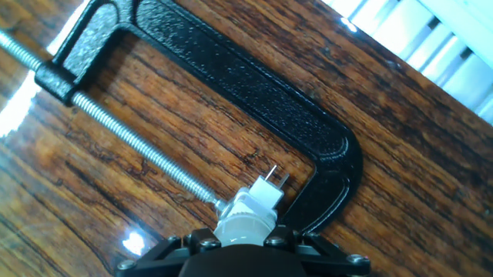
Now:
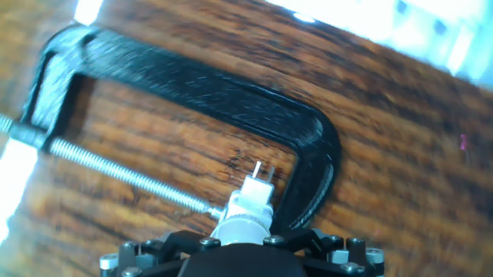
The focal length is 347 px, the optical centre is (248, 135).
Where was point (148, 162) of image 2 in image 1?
[165, 137]
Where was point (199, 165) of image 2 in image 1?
[213, 153]
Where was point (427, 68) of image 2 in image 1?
[470, 116]
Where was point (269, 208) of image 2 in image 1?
[274, 213]
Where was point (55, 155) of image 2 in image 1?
[76, 107]
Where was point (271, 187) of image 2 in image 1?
[280, 193]
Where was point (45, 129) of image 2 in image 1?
[74, 77]
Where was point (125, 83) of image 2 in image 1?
[166, 52]
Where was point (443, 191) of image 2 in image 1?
[452, 242]
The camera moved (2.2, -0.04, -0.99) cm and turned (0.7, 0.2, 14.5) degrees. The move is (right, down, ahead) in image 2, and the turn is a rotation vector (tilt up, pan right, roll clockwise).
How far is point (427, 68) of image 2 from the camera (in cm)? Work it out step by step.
In image 1: (470, 116)
Lens distortion: small
Corrected for the turn = (470, 116) rotated by (-0.7, -0.2, -14.5) degrees = (457, 66)
Parallax in x = 457 − 427 = 30 px
Pixels from centre = 457 − 248 = 209 px
Depth = (focal length × move right − pixels from centre × move ahead) ÷ parallax = (347 × 2.2 − 209 × (-0.99)) ÷ 30 = (763.4 − (-206.91)) ÷ 30 = 970.31 ÷ 30 = 32.3 cm
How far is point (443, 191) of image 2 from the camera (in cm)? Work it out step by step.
In image 1: (452, 242)
Lens distortion: small
Corrected for the turn = (452, 242) rotated by (-0.7, -0.2, -14.5) degrees = (472, 192)
Parallax in x = 472 − 443 = 29 px
Pixels from centre = 472 − 248 = 224 px
Depth = (focal length × move right − pixels from centre × move ahead) ÷ parallax = (347 × 2.2 − 224 × (-0.99)) ÷ 29 = (763.4 − (-221.76)) ÷ 29 = 985.16 ÷ 29 = 34.0 cm
